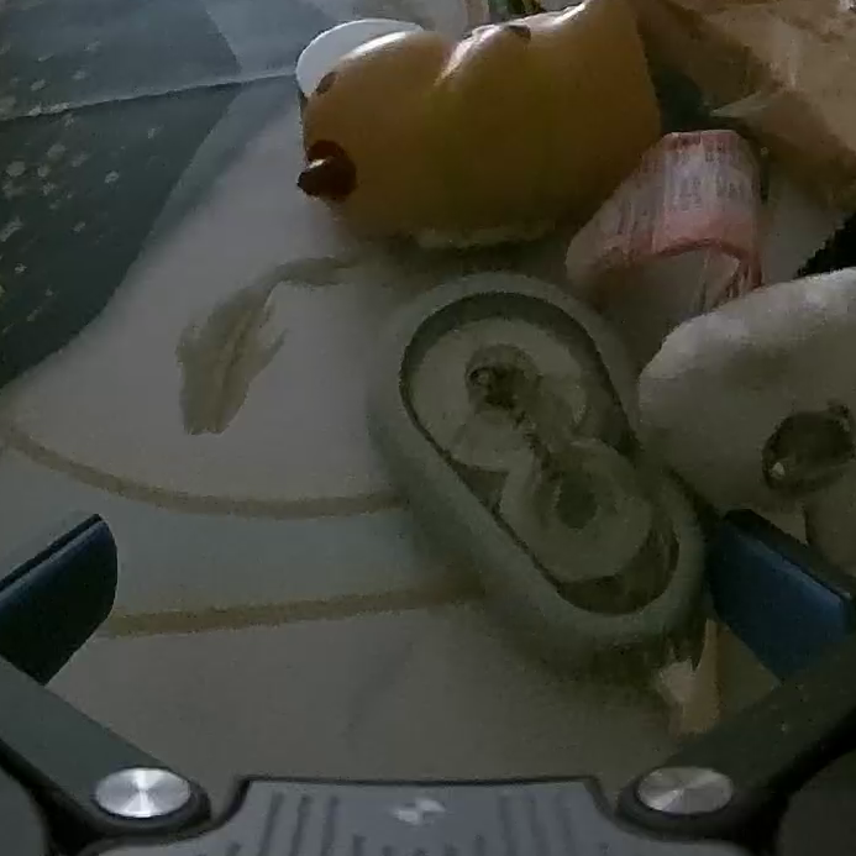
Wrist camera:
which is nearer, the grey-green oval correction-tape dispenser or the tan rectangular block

The grey-green oval correction-tape dispenser

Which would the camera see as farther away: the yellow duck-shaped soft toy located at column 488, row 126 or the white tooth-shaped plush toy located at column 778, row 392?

The yellow duck-shaped soft toy

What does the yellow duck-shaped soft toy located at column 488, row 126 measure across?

1.7 in

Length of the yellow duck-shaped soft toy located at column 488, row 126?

2.9 in

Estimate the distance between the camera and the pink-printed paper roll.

6.5 in

